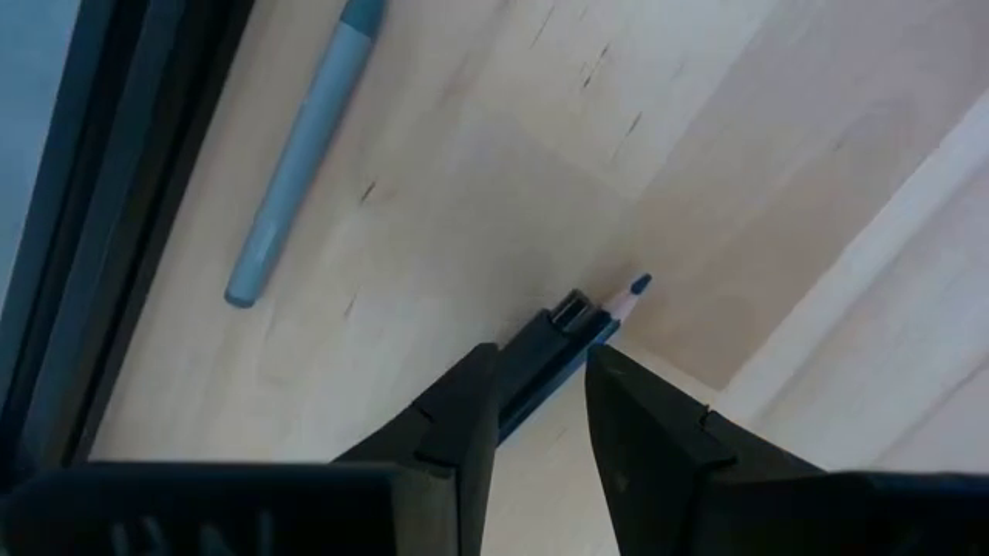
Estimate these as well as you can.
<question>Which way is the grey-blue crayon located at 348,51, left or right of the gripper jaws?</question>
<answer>Left</answer>
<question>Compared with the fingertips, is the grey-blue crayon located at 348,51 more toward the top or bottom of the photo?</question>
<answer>Top</answer>
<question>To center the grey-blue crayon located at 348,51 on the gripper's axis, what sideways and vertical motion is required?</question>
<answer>4.3 centimetres to the left, 6.6 centimetres up</answer>
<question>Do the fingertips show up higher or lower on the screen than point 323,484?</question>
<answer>Higher</answer>
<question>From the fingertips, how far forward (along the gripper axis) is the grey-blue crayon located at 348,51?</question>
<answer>2.3 centimetres</answer>
